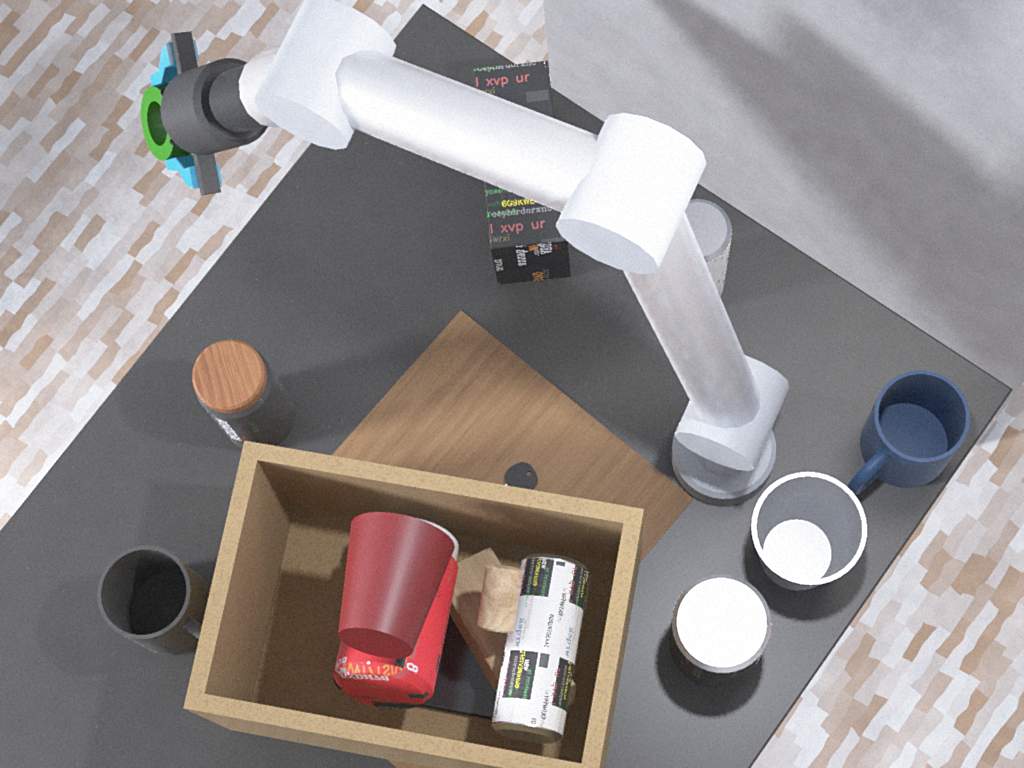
1. what depth is the cup seen at <391, 582> at
1. 0.88 m 2. 0.57 m 3. 1.36 m 4. 2.11 m
3.
2. Find the depth of pixel <947, 650>.
1. 3.44 m 2. 2.28 m
2.
3. Say the depth of the can seen at <719, 630>.
1. 2.17 m 2. 1.43 m
2.
4. Let me know the depth of the jar seen at <243, 393>.
1. 0.94 m 2. 1.47 m
2.
5. Estimate the distance that separates the cup seen at <391, 582> and pixel <947, 650>.
1. 0.73 m 2. 0.48 m 3. 0.32 m 4. 1.11 m
4.
